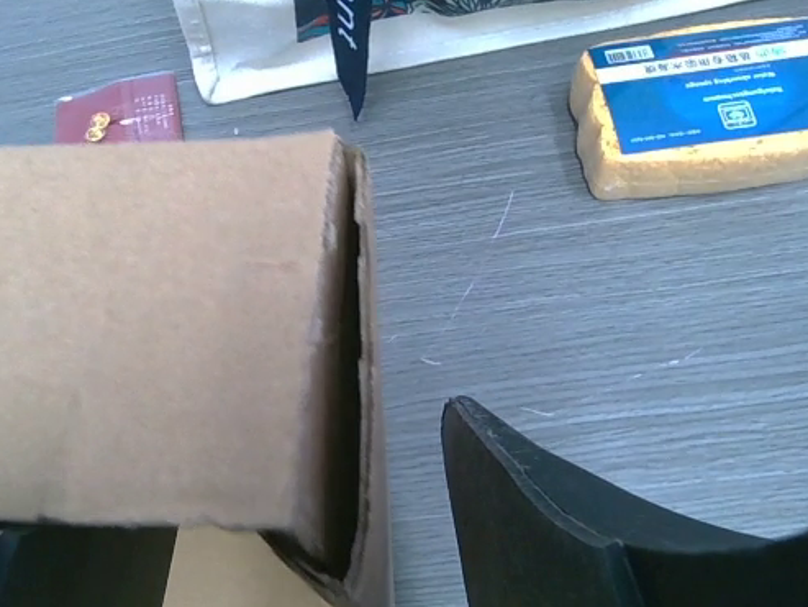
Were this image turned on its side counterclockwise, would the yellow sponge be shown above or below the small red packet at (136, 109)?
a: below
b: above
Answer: b
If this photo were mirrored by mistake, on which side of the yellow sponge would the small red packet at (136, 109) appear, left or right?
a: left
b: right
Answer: b
